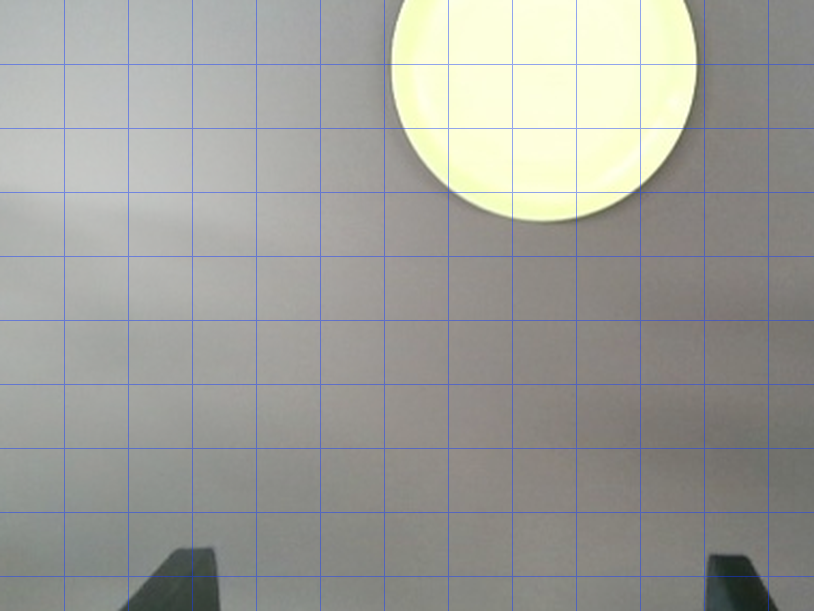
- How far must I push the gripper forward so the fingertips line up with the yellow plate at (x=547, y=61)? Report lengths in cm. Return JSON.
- {"result_cm": 37}
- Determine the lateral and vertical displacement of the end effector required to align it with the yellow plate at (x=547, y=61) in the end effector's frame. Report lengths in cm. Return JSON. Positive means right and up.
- {"right_cm": 3, "up_cm": 15}
